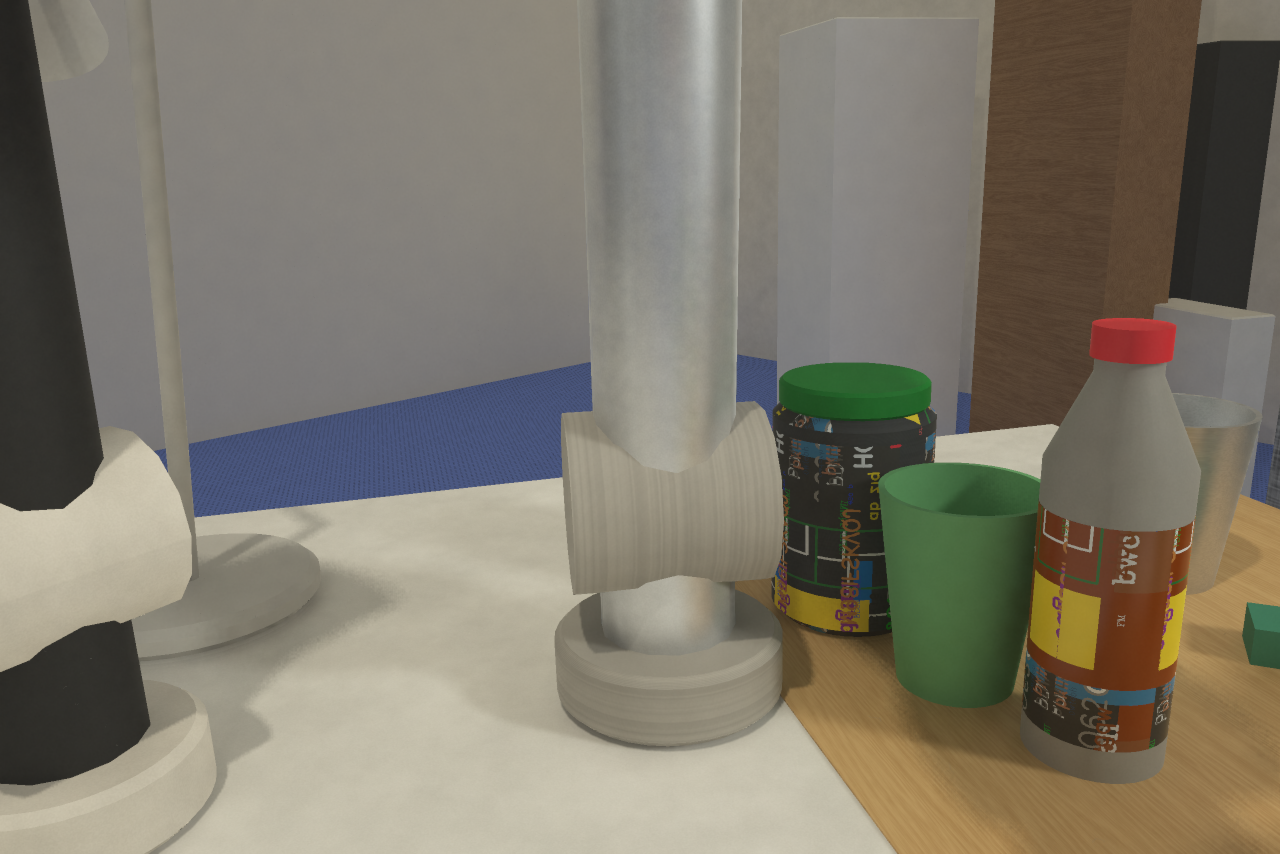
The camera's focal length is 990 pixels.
Query: what depth is the bottle at pixel (1111,565) at
Use centimetres. Digits only.
Result: 38.9
Query: what depth is the cup at pixel (959,577) at
Use centimetres. Digits only.
Result: 44.7
Query: what depth is the jar at pixel (838,487) at
Use centimetres. Digits only.
Result: 51.7
Query: what depth is the point at (1084,467) at
Use centimetres. Digits only.
Result: 38.9
Query: what depth is the point at (984,701) at
Use centimetres. Digits only.
Result: 47.1
Query: what depth is the point at (1250,121) at
Use centimetres. Digits only.
Result: 278.1
